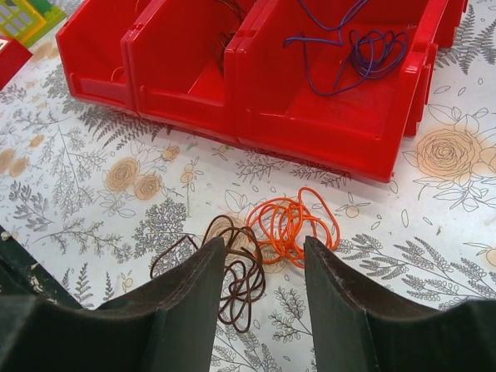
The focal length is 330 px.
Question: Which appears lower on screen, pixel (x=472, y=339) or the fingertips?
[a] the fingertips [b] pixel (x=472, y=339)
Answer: [b]

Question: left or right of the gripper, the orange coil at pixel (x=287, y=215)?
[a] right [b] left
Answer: [a]

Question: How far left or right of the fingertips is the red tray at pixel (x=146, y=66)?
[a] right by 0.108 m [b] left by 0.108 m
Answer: [b]

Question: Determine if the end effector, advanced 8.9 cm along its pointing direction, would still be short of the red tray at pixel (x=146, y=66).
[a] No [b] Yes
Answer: [b]

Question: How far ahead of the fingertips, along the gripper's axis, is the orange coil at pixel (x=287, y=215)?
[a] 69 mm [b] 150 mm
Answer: [a]

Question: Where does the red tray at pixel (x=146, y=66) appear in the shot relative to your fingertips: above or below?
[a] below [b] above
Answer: [b]

